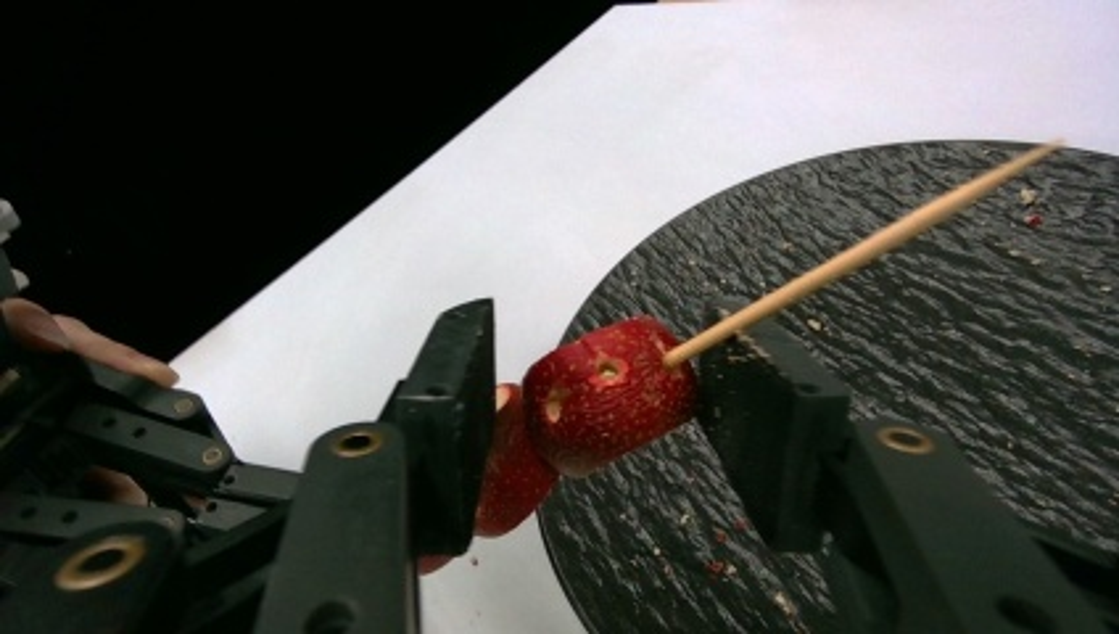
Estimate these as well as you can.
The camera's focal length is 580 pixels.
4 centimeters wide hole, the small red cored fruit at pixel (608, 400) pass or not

yes

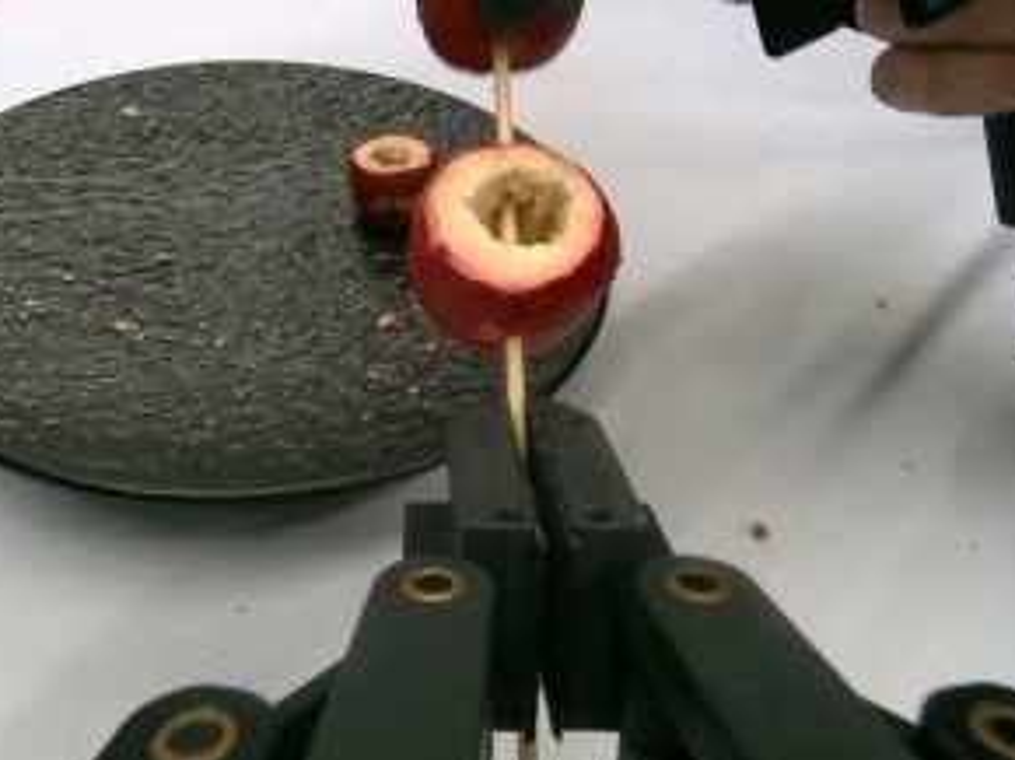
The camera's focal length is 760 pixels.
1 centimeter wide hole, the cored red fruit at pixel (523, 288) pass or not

no

